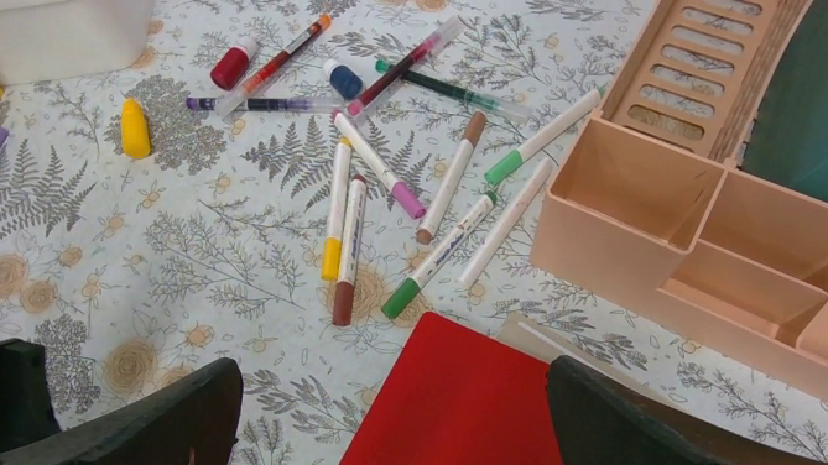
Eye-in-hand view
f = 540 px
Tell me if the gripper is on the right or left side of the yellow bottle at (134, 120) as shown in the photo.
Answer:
right
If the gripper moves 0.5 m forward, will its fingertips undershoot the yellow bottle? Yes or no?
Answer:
no
